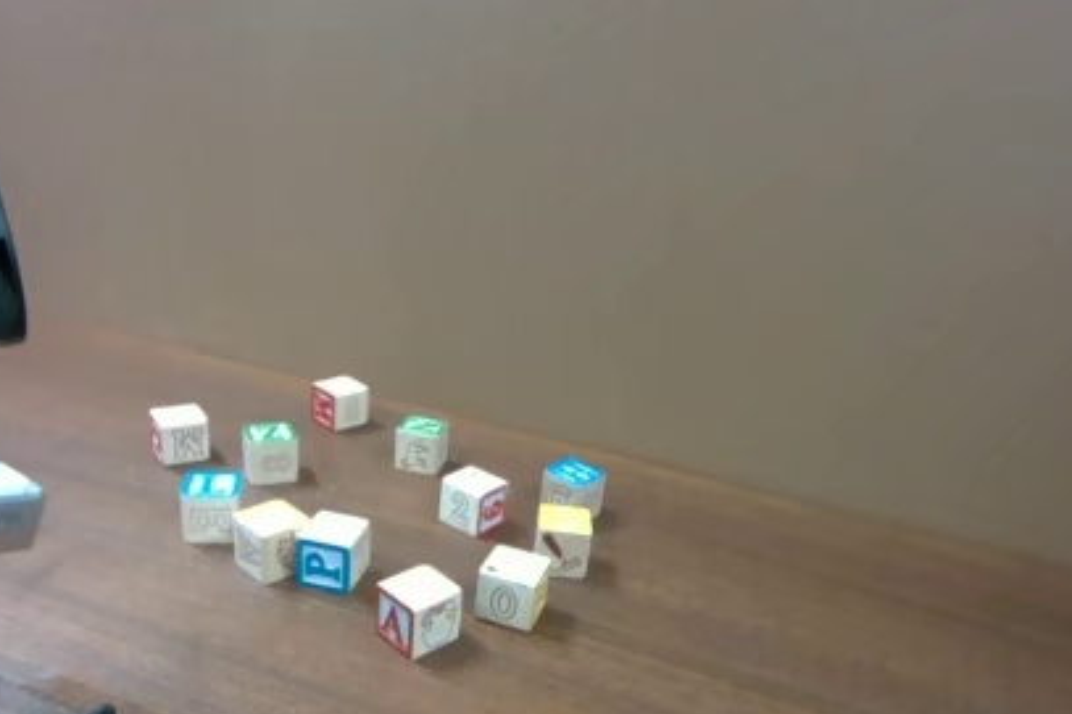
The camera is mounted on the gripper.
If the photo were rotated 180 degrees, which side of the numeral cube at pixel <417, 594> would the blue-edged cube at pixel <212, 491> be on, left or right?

right

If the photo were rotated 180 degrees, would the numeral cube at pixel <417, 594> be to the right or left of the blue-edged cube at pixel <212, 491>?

left

